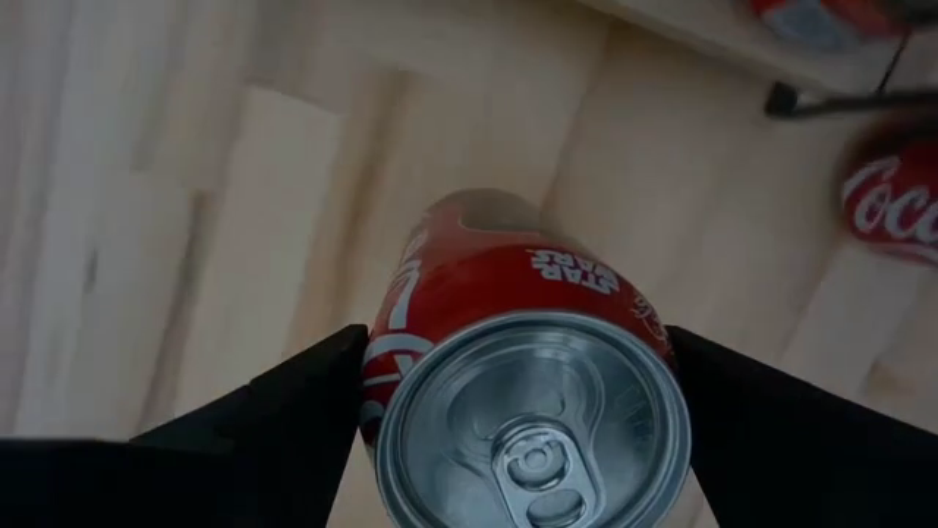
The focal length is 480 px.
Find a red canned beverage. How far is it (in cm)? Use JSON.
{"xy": [525, 424], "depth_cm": 8.3}
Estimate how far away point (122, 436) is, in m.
0.233
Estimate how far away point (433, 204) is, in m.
0.212
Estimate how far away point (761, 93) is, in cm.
20.5
